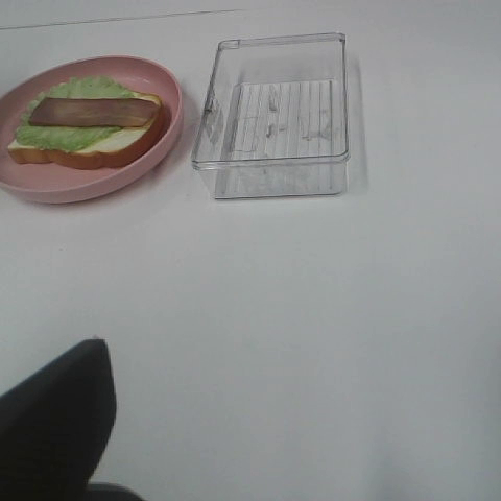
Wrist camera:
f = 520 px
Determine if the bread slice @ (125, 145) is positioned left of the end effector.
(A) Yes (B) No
A
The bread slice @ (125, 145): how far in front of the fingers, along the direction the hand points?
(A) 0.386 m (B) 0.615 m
A
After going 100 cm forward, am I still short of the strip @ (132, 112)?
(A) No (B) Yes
A
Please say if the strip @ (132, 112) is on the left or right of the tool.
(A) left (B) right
A
